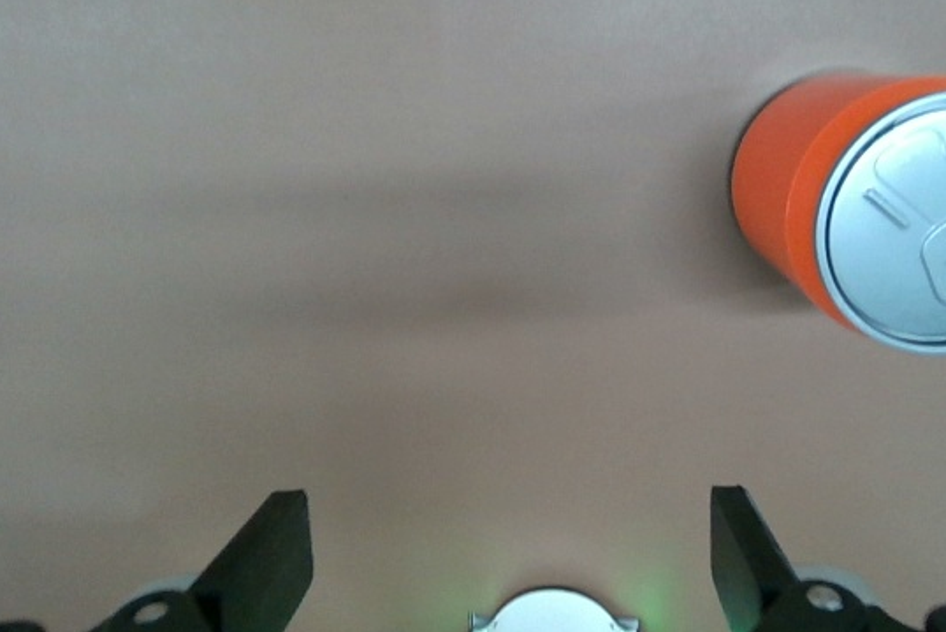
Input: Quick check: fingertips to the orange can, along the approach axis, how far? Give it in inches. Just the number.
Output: 10
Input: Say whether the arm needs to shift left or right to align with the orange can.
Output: right
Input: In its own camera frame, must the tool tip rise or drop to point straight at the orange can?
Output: up
